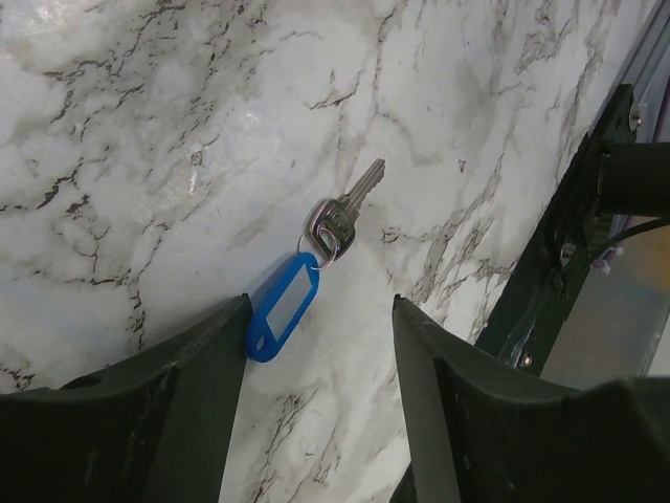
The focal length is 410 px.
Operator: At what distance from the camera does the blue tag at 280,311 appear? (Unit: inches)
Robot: Roughly 6.4 in
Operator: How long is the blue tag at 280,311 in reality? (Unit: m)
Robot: Roughly 0.047 m
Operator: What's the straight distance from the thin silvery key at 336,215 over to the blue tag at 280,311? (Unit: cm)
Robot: Roughly 4.7 cm
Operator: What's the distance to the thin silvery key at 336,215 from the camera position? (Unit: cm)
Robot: Roughly 17.6 cm
